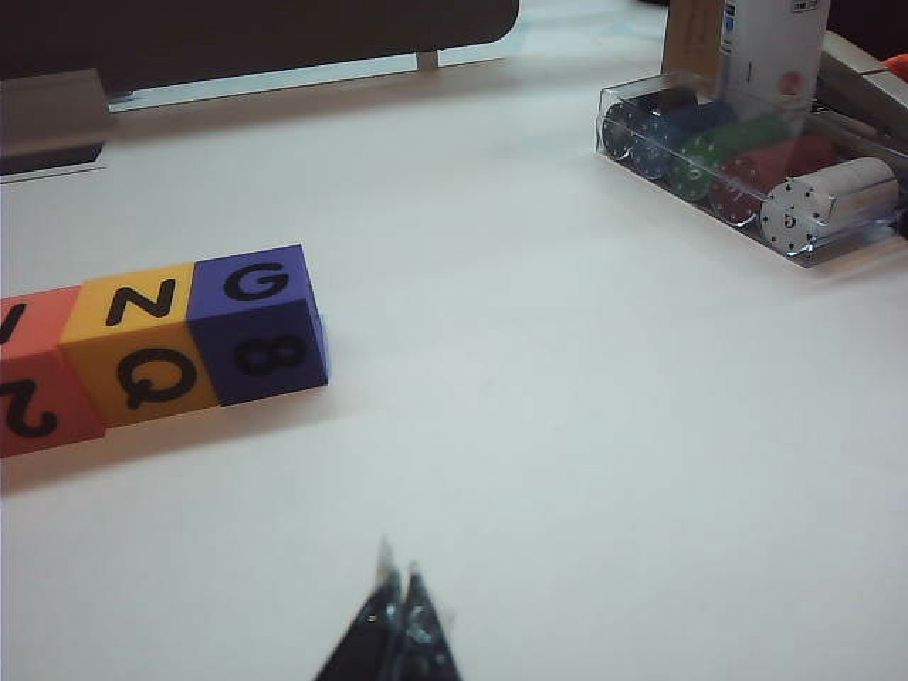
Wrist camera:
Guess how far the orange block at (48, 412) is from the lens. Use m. Approximately 0.283 meters.
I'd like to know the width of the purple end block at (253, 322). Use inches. It measures about 2.1 inches.
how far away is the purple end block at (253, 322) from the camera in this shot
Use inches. Roughly 11.1 inches from the viewpoint.
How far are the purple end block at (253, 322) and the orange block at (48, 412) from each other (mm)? Approximately 97 millimeters.
